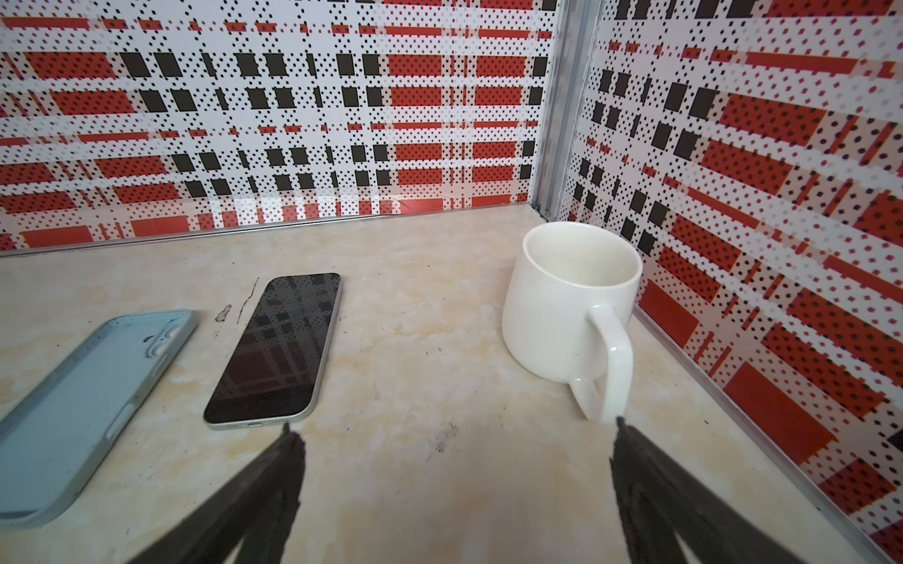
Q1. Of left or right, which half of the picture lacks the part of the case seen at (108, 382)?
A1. right

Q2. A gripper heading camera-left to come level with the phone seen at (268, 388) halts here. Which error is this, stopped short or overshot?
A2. stopped short

